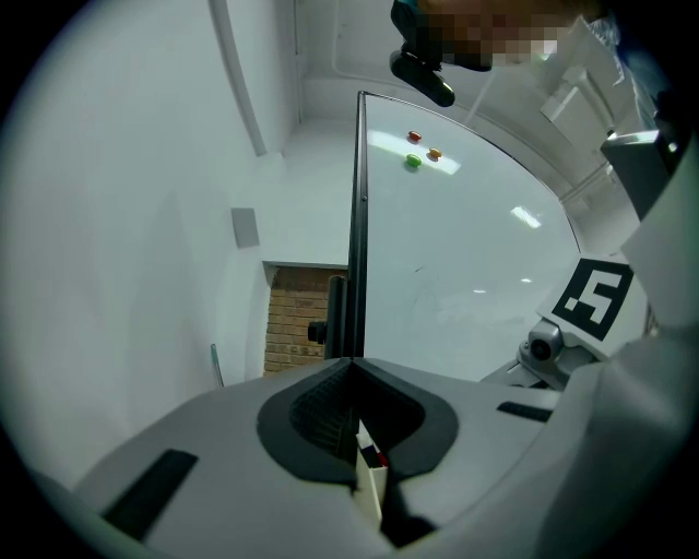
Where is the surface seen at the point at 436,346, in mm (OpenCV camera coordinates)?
(100, 78, 172)

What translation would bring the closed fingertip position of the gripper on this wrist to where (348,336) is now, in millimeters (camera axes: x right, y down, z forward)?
(-9, 3, 46)

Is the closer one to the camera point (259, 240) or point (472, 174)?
point (472, 174)

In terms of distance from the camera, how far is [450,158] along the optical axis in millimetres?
275

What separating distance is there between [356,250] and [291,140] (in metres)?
1.660

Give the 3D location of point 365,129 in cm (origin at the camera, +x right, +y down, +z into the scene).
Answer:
(2.9, -29.2, 25.5)

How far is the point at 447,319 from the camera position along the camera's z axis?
182 mm

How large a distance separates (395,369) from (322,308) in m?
0.944

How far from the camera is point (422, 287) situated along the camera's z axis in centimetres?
18.7

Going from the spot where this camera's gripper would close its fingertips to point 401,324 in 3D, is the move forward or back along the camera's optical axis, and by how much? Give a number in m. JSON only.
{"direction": "forward", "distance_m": 0.062}

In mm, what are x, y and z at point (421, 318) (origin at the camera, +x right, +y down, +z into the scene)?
(81, 44, 177)

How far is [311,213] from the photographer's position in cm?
101.4

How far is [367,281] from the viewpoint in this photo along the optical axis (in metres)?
0.178

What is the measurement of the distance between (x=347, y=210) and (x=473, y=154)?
32.49 inches

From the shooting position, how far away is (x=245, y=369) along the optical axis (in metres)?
0.706

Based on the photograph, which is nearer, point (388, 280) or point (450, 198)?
point (388, 280)

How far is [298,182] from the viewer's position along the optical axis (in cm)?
106.0

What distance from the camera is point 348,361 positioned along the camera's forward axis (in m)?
0.101

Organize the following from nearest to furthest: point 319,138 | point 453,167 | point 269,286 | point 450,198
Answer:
point 450,198 < point 453,167 < point 269,286 < point 319,138

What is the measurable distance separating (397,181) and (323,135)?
1569mm

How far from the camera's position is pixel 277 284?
1.009 metres

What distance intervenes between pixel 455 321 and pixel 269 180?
1.121 m

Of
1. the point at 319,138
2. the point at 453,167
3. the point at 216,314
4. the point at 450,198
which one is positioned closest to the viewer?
the point at 450,198

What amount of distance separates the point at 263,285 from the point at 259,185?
1.975ft

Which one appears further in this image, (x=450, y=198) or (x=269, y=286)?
(x=269, y=286)

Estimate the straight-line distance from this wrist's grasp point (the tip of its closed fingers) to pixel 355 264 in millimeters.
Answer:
97

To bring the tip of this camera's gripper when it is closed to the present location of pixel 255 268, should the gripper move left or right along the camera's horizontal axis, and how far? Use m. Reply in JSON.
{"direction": "left", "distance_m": 0.529}
